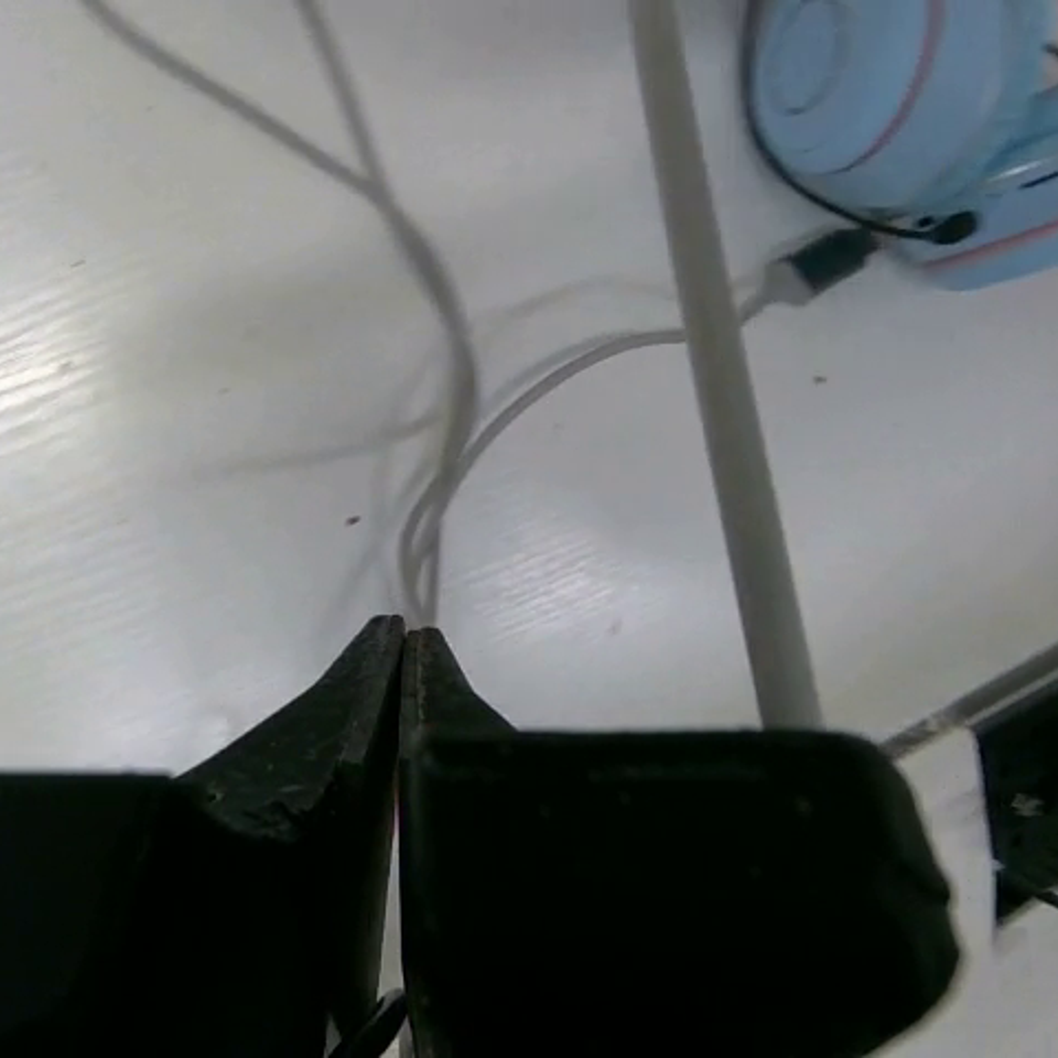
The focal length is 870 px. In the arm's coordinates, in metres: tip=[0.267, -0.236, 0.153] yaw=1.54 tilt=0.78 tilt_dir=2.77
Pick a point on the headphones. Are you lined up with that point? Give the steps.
Headphones: pixel (907, 115)
Where the gripper would land, going straight down: (290, 522)
Gap right in the picture ≈ 0.172 m
Gap up in the picture ≈ 0.122 m
Picture right, in the arm's axes = (cos(yaw), sin(yaw)) = (cos(1.54), sin(1.54)) = (0.031, 1.000)
Picture up, in the arm's axes = (-sin(yaw), cos(yaw)) = (-1.000, 0.031)
Move = gap right * picture right + gap up * picture up = 0.172 * (0.031, 1.000) + 0.122 * (-1.000, 0.031) = (-0.117, 0.176) m
Target = tip + move = (0.267, -0.236) + (-0.117, 0.176) = (0.150, -0.060) m
Length of the move = sqrt((-0.117)^2 + 0.176^2) = 0.211 m
Lined up (within 0.02 m)? 0.211 >= 0.02, so no
